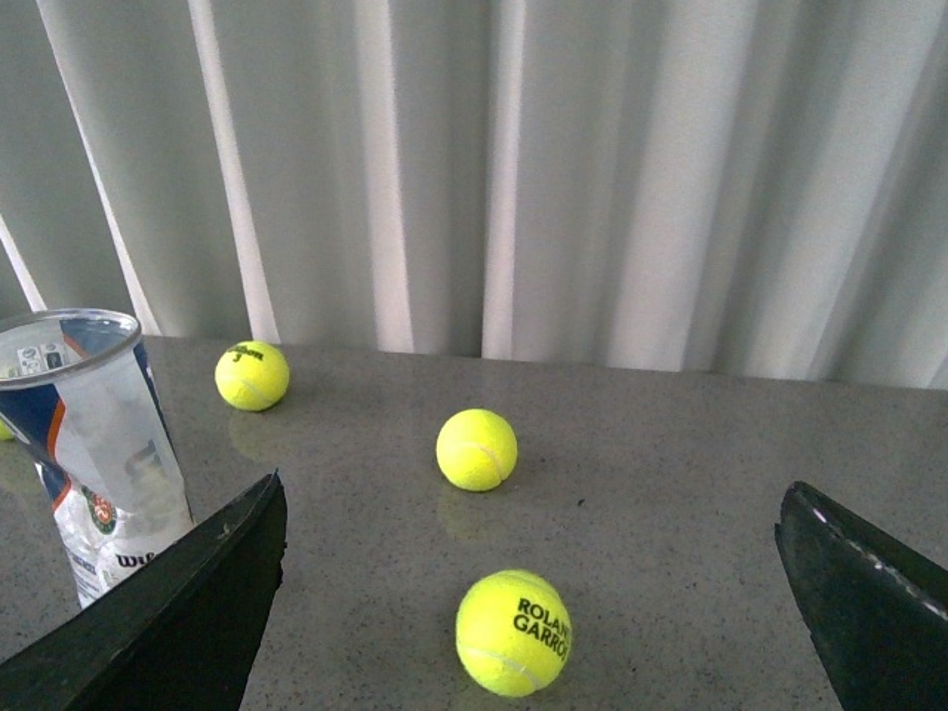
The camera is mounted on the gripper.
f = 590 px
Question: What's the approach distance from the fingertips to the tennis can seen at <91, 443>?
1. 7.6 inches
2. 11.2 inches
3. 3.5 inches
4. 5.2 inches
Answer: 4. 5.2 inches

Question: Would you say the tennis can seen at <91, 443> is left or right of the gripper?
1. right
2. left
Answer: 2. left

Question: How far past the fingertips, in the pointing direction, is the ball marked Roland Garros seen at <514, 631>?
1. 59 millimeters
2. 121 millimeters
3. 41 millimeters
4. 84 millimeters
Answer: 2. 121 millimeters

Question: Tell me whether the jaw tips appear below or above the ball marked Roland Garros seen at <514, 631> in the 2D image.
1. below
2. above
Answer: 2. above

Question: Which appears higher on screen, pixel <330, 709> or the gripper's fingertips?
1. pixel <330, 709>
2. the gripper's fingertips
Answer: 2. the gripper's fingertips

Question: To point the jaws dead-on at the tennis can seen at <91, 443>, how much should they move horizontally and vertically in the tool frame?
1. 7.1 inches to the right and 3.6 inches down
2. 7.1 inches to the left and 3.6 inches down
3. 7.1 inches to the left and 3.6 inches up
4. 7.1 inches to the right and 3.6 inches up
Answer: 2. 7.1 inches to the left and 3.6 inches down

